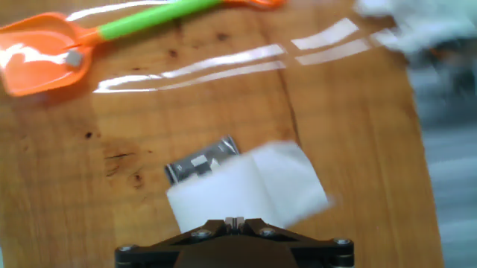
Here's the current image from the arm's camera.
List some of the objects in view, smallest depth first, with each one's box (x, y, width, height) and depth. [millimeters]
orange toy shovel: [0, 0, 285, 96], 453 mm
white paper: [167, 141, 162, 91], 465 mm

